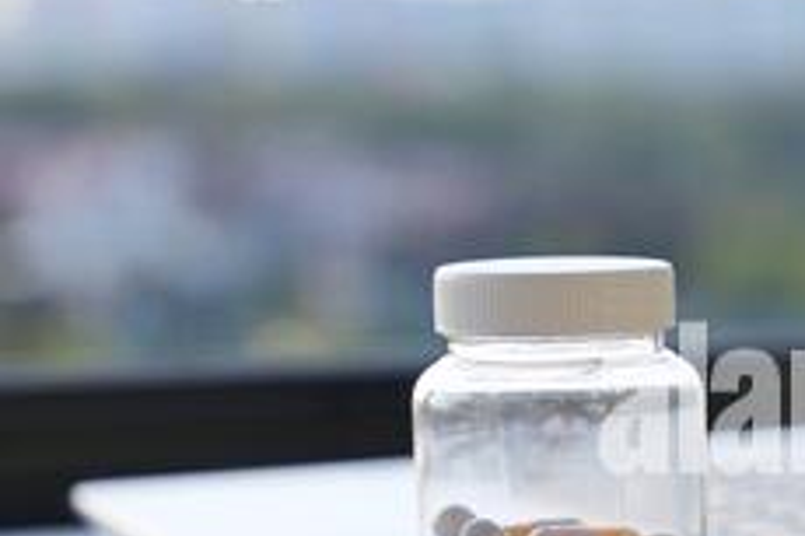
max dimension of the white bottle cap: 3.7 centimetres
